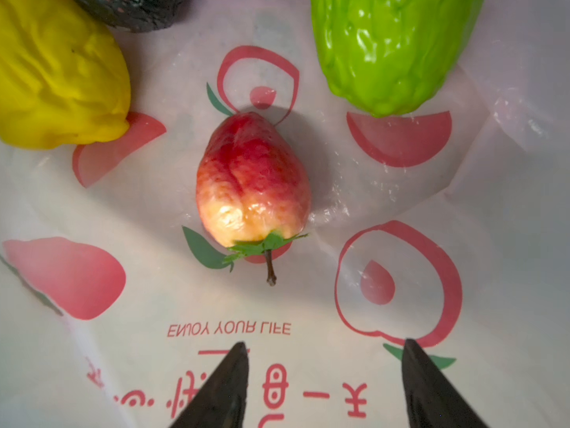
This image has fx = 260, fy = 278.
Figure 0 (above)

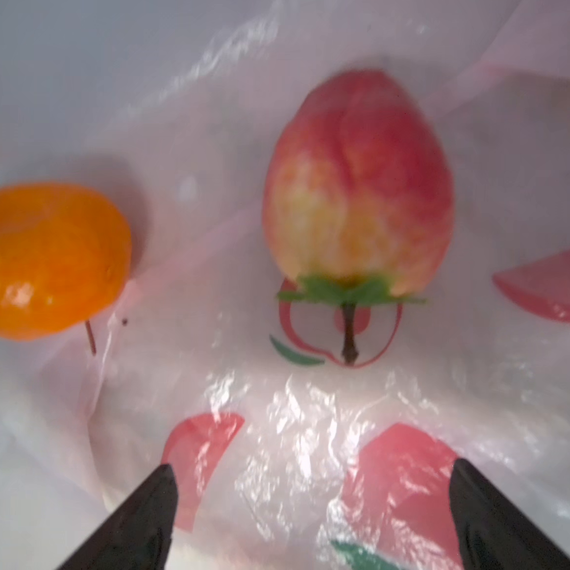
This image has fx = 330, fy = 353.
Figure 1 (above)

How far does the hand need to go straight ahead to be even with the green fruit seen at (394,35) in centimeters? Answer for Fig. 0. 4.7cm forward.
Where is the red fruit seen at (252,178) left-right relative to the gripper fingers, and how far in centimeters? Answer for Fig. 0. Just about 3.2cm to the left.
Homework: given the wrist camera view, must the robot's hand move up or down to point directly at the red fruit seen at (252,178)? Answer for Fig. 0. Move up in the image.
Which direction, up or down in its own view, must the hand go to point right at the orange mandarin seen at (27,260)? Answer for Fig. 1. The gripper should go up.
